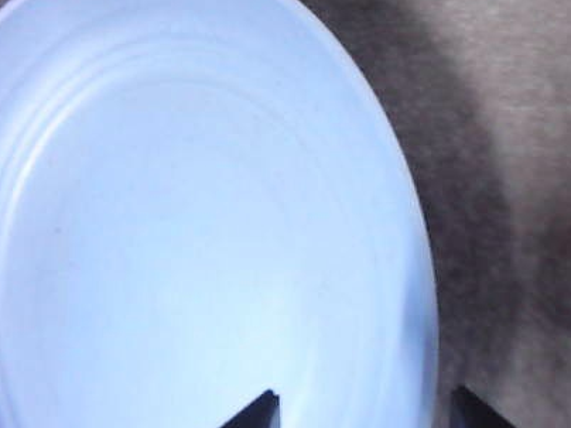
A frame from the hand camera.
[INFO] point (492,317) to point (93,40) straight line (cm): 14.6
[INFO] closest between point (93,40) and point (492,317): point (492,317)
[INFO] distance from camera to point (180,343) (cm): 19.3
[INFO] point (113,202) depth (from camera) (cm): 21.2
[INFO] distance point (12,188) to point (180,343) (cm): 8.7
